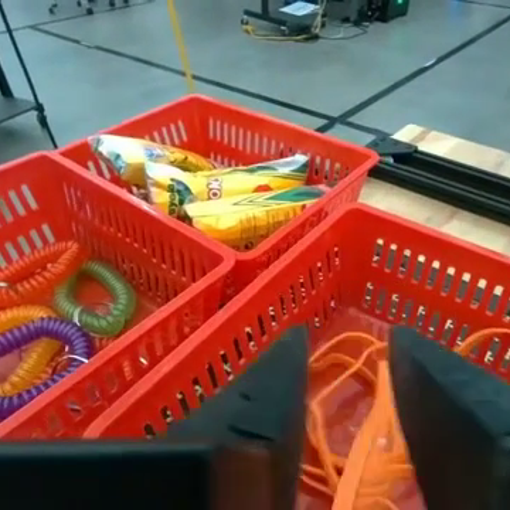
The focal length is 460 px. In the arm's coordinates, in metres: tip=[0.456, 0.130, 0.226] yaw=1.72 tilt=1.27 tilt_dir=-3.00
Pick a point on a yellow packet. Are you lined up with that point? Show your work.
Yellow packet: pixel (238, 220)
Going straight down, the gripper lands at: (330, 488)
Error right in the image ~ -0.042 m
Error up in the image ~ 0.116 m
Image right, in the arm's axes = (cos(yaw), sin(yaw)) = (cos(1.72), sin(1.72)) = (-0.149, 0.989)
Image up, in the arm's axes = (-sin(yaw), cos(yaw)) = (-0.989, -0.149)
Move = error right * image right + error up * image up = -0.042 * (-0.149, 0.989) + 0.116 * (-0.989, -0.149) = (-0.108, -0.059) m
Goal = tip + move = (0.456, 0.130) + (-0.108, -0.059) = (0.348, 0.071) m
Length of the move = sqrt((-0.108)**2 + (-0.059)**2) = 0.123 m
Lined up (within 0.02 m)? 0.123 >= 0.02, so no
